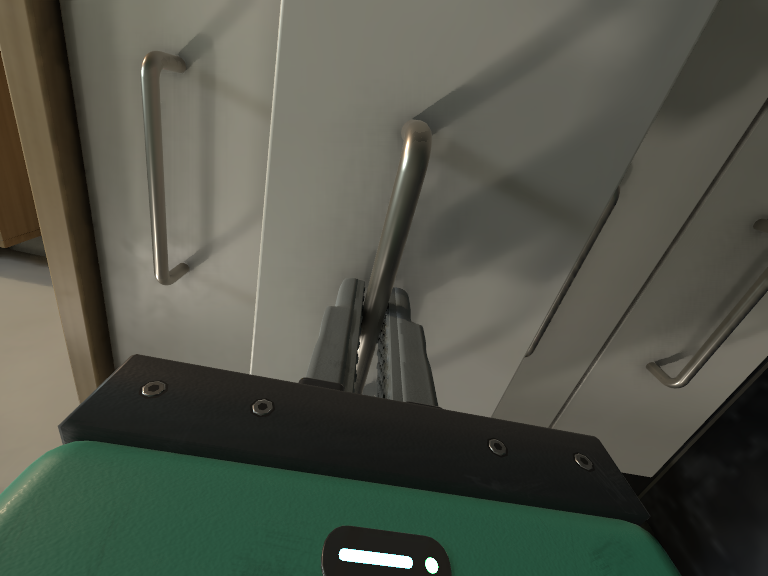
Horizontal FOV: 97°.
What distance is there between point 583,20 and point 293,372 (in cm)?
21.3

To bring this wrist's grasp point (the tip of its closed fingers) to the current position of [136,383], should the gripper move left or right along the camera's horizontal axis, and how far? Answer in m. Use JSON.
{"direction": "left", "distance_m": 0.042}

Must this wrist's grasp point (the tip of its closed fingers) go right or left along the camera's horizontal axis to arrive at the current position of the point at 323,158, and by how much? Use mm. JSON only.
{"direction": "left", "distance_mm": 21}

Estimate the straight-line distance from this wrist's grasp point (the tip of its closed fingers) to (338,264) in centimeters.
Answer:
2.6

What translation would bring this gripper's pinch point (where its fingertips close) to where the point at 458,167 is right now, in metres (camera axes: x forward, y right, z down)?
(-0.015, 0.039, -0.060)

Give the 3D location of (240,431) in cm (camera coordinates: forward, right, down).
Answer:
(6.2, -2.6, 2.6)

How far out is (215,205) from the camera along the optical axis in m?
0.282

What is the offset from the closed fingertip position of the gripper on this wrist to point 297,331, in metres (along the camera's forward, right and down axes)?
(0.025, -0.043, 0.018)

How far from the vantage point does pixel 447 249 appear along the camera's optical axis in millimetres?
167

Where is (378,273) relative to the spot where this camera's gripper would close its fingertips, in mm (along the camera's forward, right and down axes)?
(-33, 4, -12)

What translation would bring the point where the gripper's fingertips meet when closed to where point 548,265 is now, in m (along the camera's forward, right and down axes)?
(0.007, 0.090, -0.018)

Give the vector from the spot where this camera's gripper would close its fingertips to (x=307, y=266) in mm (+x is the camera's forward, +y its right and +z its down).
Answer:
(7, -33, -17)

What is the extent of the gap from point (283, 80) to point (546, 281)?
15.4 cm

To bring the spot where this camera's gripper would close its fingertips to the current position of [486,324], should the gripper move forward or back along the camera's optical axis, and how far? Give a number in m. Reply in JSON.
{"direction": "forward", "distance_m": 0.023}

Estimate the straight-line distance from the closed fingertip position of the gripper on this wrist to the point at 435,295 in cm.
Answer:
3.6

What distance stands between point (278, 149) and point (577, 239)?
0.481 ft

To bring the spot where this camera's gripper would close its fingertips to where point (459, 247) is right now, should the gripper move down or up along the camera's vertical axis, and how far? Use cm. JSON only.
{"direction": "up", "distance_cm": 2.6}

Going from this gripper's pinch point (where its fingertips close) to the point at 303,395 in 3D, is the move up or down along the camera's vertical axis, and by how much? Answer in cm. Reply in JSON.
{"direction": "down", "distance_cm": 1.7}

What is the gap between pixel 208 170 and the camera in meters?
0.269

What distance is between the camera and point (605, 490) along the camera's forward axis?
0.070 m
